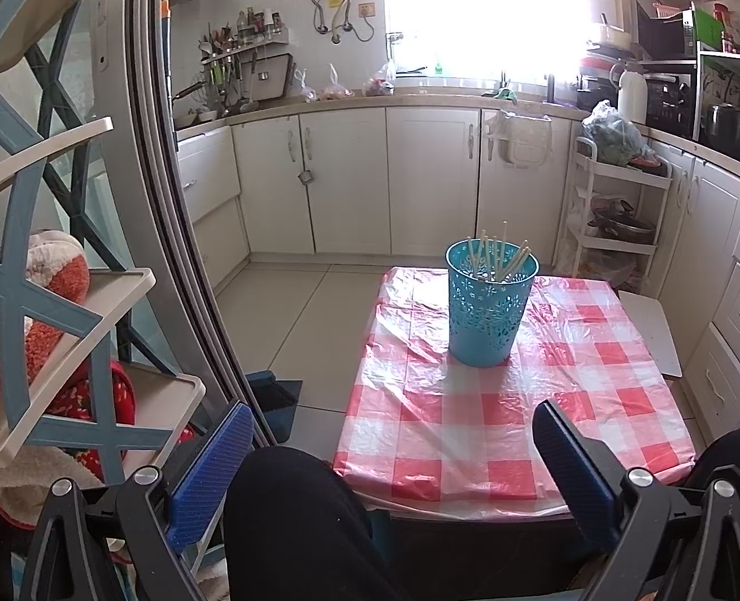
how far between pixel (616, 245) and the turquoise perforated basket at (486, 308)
Close to 99.0 centimetres.
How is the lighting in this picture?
Daylight, with the window overexposed
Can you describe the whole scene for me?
This is a kitchen with white cabinets running along the walls beneath a cluttered countertop and a bright window. In the foreground, a low table with a red and white checked cover holds a turquoise perforated container with thin sticks in it. Shelves with fabric items stand on the left, and a white rack with bags and a pot is on the right.
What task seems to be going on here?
Possibly handling the thin sticks in the container
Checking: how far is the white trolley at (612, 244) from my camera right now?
I'd estimate 104.3 centimetres.
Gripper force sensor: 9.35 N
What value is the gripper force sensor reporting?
The gripper force sensor is reporting 9.35 N.
